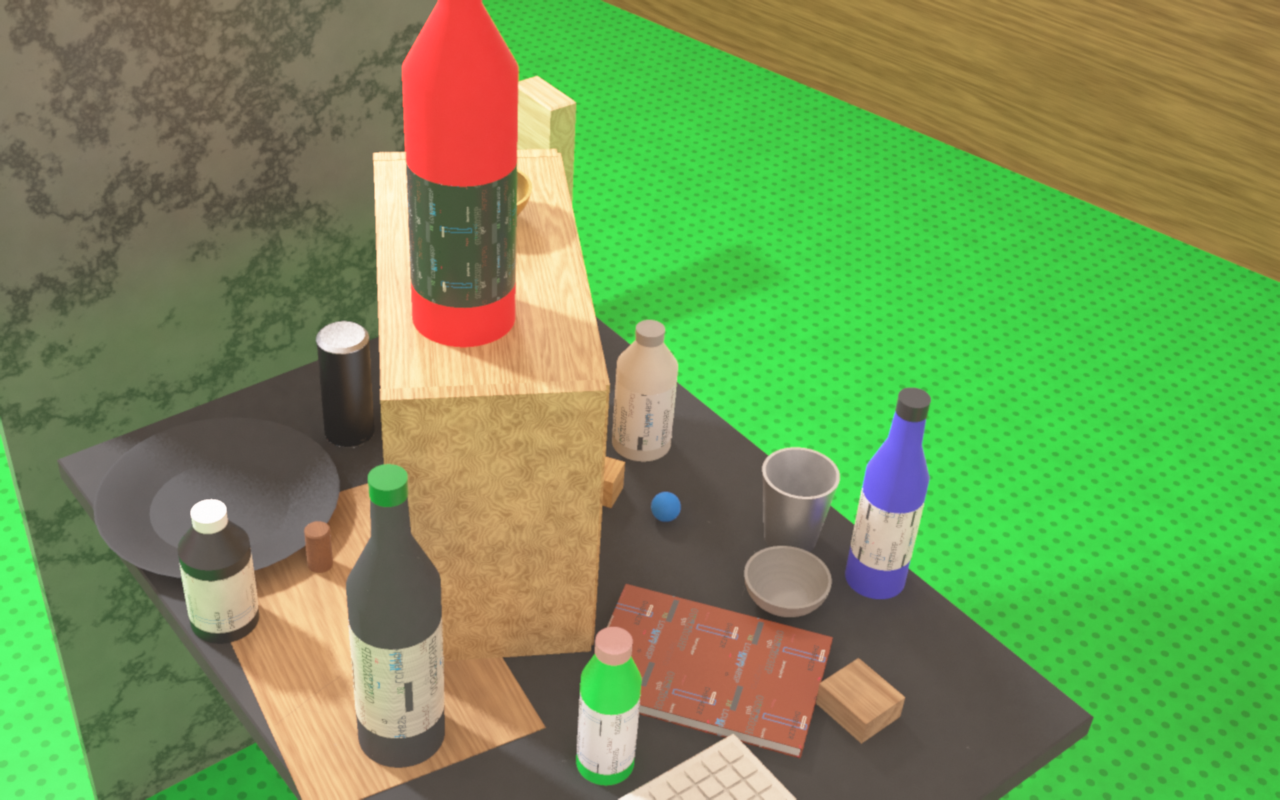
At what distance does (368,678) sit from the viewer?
1.271m

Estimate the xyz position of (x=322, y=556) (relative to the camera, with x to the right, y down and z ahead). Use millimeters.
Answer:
(-306, 151, 1495)

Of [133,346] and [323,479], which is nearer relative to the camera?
[323,479]

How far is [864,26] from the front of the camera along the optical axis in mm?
3860

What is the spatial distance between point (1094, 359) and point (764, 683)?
198.1cm

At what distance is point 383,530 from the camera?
119.1cm

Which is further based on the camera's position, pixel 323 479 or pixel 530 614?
pixel 323 479

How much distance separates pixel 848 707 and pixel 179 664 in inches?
43.11

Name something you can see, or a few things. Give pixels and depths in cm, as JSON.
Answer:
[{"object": "can", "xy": [346, 384], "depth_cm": 159.9}]

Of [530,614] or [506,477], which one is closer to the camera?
[506,477]

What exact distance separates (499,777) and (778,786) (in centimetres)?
24.0

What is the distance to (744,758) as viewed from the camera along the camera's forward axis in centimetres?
134.6

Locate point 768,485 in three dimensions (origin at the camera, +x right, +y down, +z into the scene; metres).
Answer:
(0.126, 0.084, 1.521)

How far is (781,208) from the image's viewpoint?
3.576 meters

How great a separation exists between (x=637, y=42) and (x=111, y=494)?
289.8cm

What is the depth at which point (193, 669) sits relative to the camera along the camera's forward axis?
84.11 inches

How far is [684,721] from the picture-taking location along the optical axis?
138.9 centimetres

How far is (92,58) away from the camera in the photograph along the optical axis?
156.7cm
